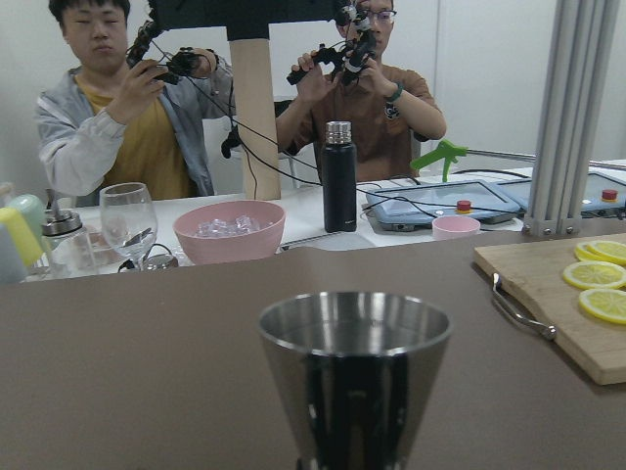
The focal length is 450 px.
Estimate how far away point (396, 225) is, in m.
0.944
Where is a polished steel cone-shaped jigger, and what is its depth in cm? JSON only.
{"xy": [355, 356], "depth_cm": 16.5}
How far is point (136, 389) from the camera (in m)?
0.387
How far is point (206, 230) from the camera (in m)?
0.819
